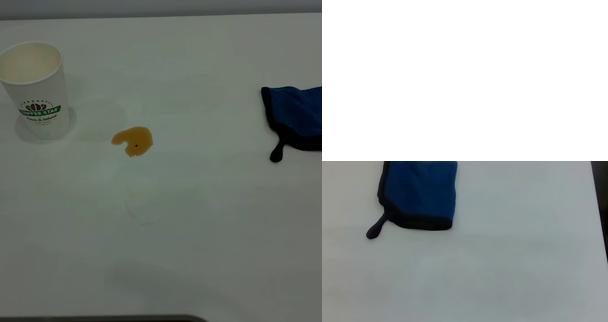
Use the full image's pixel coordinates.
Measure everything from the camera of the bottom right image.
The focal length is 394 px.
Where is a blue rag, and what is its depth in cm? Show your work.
Location: (417, 194)
Opposite edges: (377, 196), (455, 201)
Span in pixels = sqrt((455 - 377)^2 + (201 - 196)^2) = 78 px
True span: about 11.0 cm
Depth = focal length * true span / span in pixels = 394 * 11.0 / 78 = 55.6 cm
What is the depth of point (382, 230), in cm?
53.7
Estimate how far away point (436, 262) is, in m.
0.518
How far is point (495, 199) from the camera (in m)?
0.567
